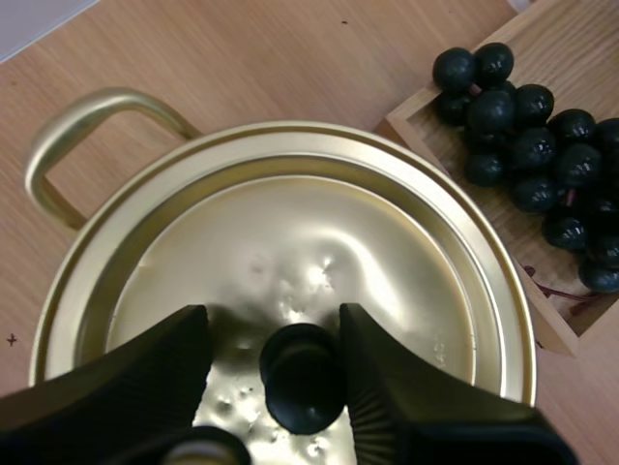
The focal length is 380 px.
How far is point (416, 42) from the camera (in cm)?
22.4
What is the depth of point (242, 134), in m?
0.13
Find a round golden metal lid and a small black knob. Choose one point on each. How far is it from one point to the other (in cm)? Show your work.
Round golden metal lid: pixel (291, 233), depth ≈ 13.2 cm
Small black knob: pixel (302, 379), depth ≈ 10.5 cm
Offset across the image ≈ 4.1 cm
Depth offset = 13.2 − 10.5 = 2.7 cm
Distance = √(offset across the image² + depth offset²) = √(4.1² + 2.7²) = 4.9 cm
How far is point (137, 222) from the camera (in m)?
0.12
